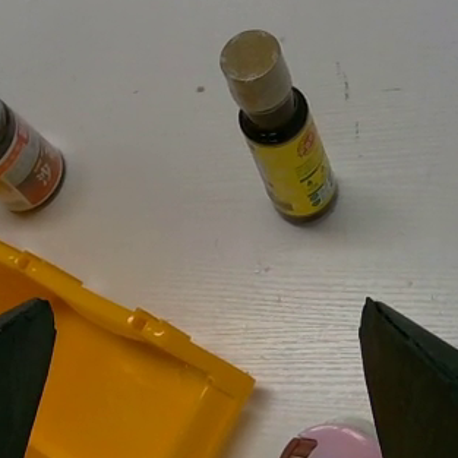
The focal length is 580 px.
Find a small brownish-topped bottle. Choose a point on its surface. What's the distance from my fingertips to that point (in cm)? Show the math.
Where the fingertips would meet: pixel (205, 314), depth ≈ 14.9 cm
Small brownish-topped bottle: pixel (277, 123), depth ≈ 28.4 cm
Forward = object depth - fingertip depth = 28.4 - 14.9 = 13.5 cm
Right of the fingertips ≈ 3.0 cm
Down from the fingertips ≈ -7.9 cm
Distance = sqrt(forward^2 + right^2 + down^2) = sqrt(13.5^2 + 3.0^2 + (-7.9)^2) = 15.9 cm
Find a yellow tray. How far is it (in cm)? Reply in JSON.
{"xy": [139, 408], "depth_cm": 37.0}
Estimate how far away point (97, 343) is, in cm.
39.4
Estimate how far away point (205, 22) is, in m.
0.47
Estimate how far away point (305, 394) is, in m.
0.34
